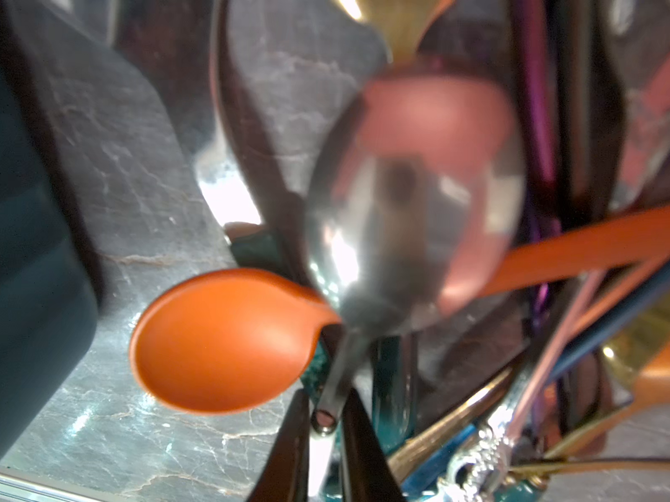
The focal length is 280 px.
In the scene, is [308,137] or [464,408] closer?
[308,137]

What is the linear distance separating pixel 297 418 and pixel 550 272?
0.069m

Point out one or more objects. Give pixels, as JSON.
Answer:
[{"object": "shiny metal spoon", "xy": [410, 209]}, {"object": "orange spoon", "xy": [223, 343]}]

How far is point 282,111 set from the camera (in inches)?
2.42

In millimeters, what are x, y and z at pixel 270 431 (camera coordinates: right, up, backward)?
(-31, -79, -133)

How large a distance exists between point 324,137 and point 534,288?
0.066 m

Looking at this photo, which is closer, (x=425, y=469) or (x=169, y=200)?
(x=169, y=200)

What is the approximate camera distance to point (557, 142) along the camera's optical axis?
0.176 feet

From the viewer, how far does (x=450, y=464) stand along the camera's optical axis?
0.090 metres

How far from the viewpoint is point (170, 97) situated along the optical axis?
0.062 m

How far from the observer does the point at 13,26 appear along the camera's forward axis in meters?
0.057

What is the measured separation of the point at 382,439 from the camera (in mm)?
100

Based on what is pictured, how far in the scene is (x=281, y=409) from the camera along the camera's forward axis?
12.2 centimetres

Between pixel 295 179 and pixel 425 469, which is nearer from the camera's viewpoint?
pixel 295 179

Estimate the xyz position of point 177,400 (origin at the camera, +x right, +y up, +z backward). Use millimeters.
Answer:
(-41, -36, -71)

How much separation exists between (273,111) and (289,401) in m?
0.105

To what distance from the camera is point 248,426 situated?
0.132 m

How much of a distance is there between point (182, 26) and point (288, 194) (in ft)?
0.125
